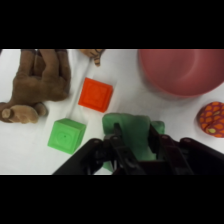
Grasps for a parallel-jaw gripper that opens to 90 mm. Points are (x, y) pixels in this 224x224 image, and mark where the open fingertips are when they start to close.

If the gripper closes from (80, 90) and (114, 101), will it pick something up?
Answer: Yes

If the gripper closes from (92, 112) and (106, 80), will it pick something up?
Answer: Yes

